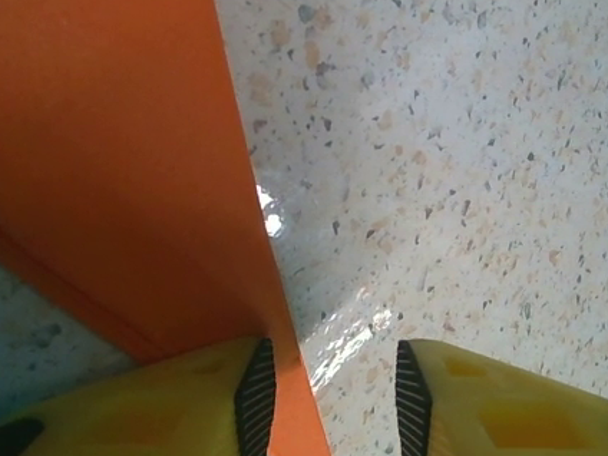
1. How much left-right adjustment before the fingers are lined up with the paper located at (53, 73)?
left by 0.035m
